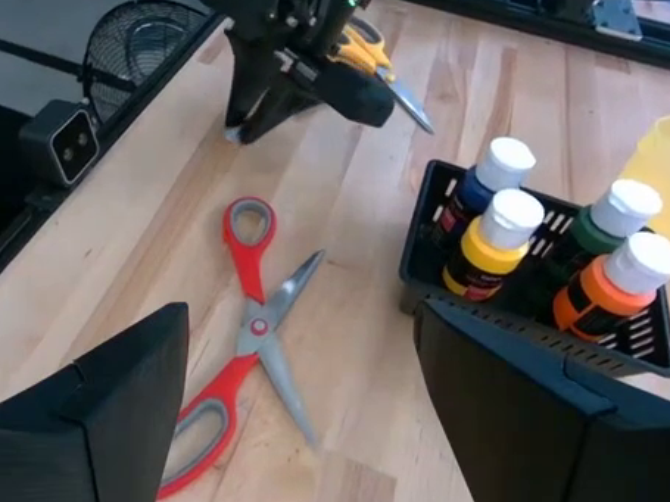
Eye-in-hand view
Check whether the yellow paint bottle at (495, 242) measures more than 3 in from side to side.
nope
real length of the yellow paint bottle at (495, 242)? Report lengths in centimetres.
about 7.0 cm
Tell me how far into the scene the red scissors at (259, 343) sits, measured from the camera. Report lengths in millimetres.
about 294 mm
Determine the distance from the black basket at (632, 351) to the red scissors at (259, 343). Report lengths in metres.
about 0.221 m
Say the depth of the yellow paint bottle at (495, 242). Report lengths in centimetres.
about 25.4 cm
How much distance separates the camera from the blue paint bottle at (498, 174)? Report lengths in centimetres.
about 27.6 cm
